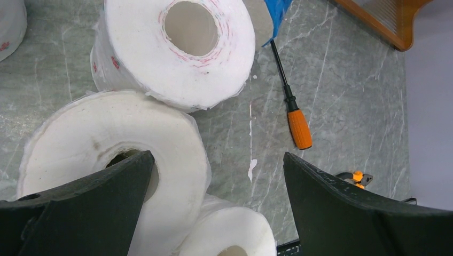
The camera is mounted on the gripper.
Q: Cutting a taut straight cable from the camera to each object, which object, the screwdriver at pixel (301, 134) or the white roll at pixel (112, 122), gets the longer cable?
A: the screwdriver
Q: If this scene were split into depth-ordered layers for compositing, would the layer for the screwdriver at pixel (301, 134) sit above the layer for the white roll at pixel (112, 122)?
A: no
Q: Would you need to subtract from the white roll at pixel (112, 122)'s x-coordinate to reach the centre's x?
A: no
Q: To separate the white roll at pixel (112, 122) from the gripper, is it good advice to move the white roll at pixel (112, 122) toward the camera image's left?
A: yes
